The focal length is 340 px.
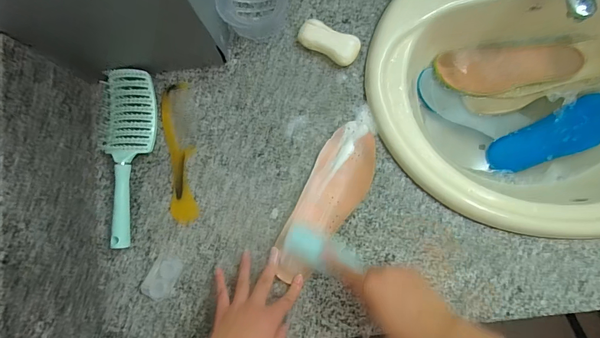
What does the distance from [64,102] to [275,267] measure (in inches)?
14.33

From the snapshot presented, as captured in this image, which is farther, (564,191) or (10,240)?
(564,191)

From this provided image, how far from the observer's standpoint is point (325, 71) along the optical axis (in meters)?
0.511

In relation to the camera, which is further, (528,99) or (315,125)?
(528,99)

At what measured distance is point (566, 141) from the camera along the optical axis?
553mm

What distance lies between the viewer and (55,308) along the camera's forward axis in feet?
1.313

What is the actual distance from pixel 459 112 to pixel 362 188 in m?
0.235

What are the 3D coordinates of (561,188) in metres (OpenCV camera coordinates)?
(0.397, 0.029, 0.519)

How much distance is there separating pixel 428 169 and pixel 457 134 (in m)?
0.134

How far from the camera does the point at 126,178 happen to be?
18.79 inches

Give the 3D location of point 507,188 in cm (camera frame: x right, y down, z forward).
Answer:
(32.9, 3.1, 54.3)

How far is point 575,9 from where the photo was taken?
433 millimetres

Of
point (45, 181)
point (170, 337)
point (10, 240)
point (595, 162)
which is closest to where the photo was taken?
point (10, 240)

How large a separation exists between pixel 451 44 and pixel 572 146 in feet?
0.839

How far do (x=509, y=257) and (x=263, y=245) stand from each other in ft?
1.084

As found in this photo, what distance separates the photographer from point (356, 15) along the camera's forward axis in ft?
1.711

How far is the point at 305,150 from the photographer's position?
496 mm

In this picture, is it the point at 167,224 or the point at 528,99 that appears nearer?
the point at 167,224

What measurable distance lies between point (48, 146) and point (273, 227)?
0.303 meters

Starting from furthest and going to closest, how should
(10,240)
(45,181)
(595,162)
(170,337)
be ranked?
(595,162)
(170,337)
(45,181)
(10,240)

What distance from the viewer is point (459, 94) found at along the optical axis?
574mm

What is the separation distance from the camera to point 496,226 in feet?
1.516

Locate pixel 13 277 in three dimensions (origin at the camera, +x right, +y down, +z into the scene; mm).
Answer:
(-296, 112, 354)
